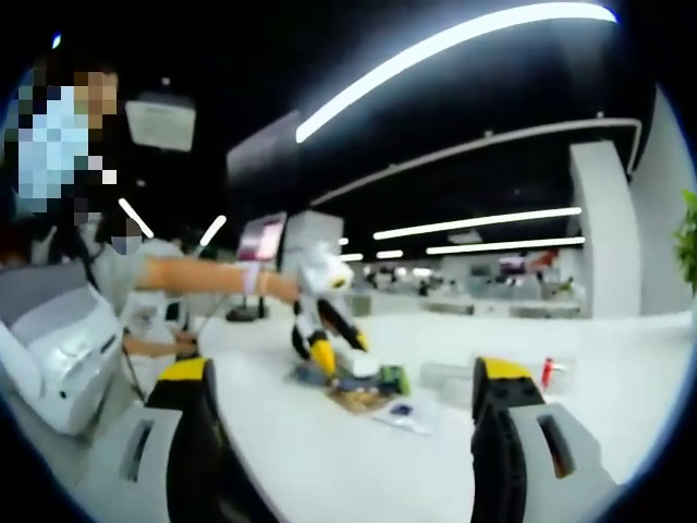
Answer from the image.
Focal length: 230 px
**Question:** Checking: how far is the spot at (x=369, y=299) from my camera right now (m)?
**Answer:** 3.450 m.

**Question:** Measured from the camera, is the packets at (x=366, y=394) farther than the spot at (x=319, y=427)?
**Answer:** Yep.

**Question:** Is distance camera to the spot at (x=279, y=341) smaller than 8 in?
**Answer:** Nope.

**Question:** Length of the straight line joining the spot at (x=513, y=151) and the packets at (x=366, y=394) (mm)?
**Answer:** 3468 mm.

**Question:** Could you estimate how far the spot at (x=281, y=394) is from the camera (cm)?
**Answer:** 22.8 cm.

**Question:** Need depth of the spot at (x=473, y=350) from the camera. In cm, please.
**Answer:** 43.3 cm.

